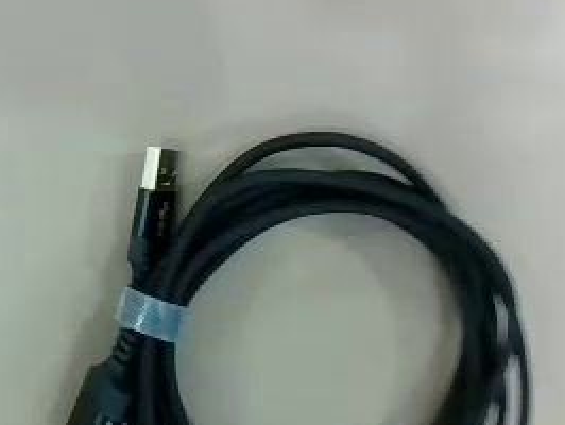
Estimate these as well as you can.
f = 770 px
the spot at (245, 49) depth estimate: 8.8 inches.
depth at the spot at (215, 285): 8.8 inches.
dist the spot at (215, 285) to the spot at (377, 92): 3.0 inches.
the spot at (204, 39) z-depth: 8.6 inches.
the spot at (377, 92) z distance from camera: 9.2 inches.
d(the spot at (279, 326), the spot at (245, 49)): 3.3 inches.
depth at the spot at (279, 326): 9.1 inches.
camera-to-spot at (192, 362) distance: 8.8 inches.
